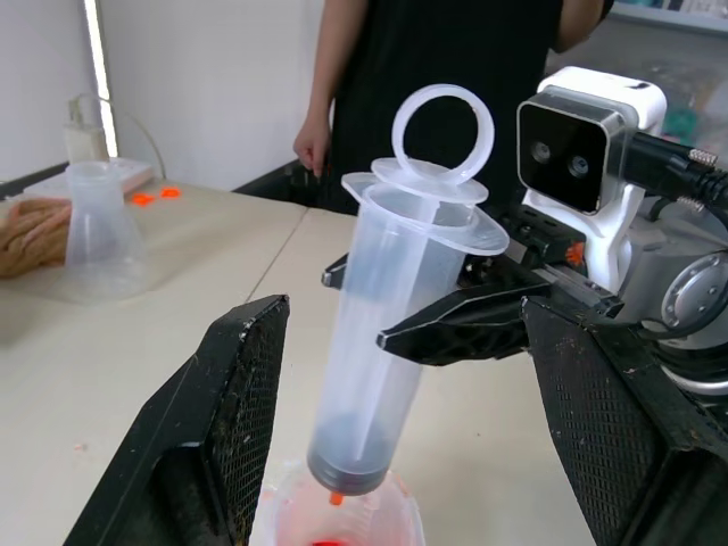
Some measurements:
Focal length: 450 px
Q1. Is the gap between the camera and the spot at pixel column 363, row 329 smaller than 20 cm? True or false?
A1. True

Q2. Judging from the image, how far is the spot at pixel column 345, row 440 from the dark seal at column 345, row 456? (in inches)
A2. Estimated: 0.3 in.

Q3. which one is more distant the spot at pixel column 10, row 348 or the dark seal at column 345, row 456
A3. The spot at pixel column 10, row 348 is farther.

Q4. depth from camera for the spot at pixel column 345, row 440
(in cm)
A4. It's 18.2 cm away.

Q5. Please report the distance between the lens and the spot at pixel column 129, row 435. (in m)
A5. Looks like 0.061 m.

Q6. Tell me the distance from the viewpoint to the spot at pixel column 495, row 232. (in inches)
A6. Somewhere near 5.8 in.

